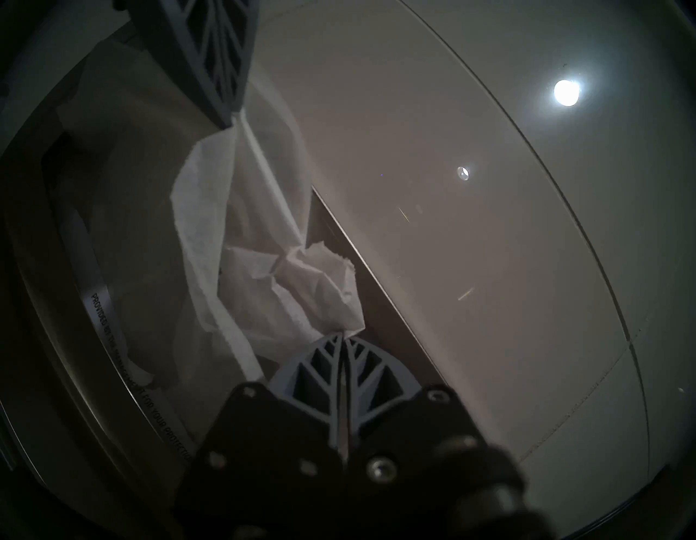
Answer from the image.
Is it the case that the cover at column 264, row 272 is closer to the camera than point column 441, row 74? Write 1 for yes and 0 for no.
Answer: 1
